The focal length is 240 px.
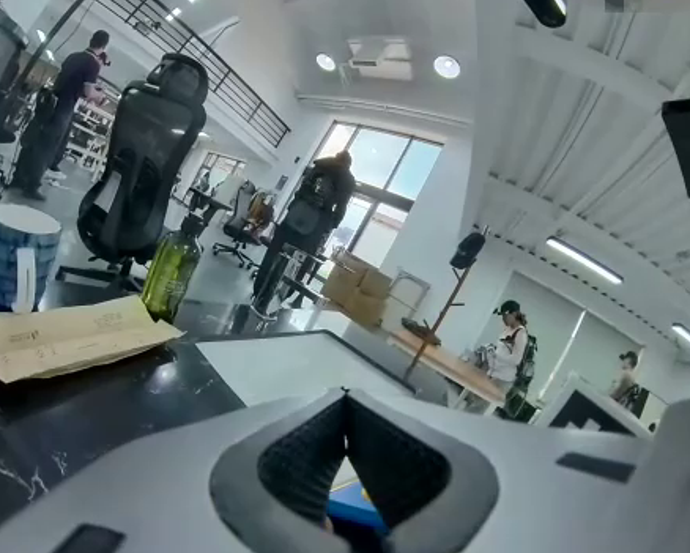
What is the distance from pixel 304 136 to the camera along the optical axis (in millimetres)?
5761

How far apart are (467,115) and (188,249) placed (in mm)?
5571

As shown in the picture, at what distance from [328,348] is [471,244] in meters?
1.244

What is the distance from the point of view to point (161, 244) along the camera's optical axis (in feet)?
0.882

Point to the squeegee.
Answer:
(355, 501)

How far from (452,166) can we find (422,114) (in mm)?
1308

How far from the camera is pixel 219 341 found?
1.149ft

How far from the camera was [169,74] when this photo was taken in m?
0.588

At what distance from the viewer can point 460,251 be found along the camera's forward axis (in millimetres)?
1442

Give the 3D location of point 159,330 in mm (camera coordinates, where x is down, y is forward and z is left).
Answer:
(66, 243, 224)

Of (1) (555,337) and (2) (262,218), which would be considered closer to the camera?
(1) (555,337)

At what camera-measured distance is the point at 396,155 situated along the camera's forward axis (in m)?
5.125

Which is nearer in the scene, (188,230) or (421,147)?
(188,230)

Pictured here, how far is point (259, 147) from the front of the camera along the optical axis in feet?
18.049

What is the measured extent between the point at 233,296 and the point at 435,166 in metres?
4.665

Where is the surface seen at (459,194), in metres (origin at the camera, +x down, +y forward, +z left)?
(-1.658, 4.417, -2.324)

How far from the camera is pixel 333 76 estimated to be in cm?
513.7

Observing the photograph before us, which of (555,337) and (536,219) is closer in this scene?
(536,219)
